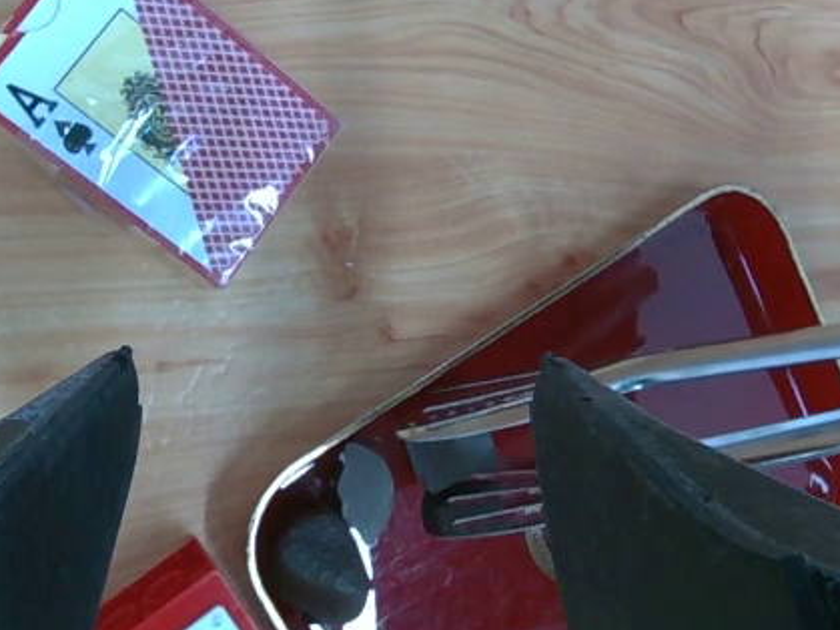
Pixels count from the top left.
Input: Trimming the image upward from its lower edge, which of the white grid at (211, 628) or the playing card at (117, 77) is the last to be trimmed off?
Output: the playing card
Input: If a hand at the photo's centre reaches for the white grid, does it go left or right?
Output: left
